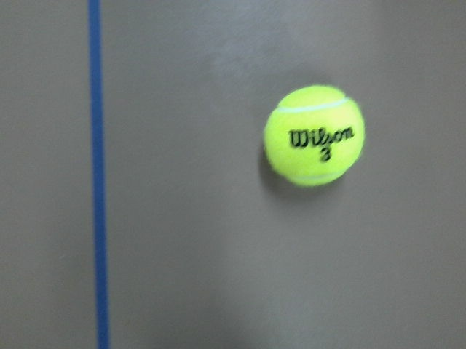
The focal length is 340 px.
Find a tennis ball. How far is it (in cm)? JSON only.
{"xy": [314, 127], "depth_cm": 21.5}
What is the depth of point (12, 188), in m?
0.268
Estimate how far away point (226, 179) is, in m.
0.272
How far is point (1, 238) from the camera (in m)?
0.267
